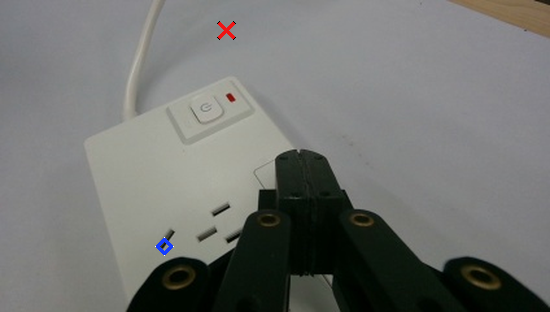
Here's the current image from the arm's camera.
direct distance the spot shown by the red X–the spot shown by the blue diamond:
18.0 centimetres
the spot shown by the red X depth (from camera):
22.6 centimetres
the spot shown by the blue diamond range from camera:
10.7 centimetres
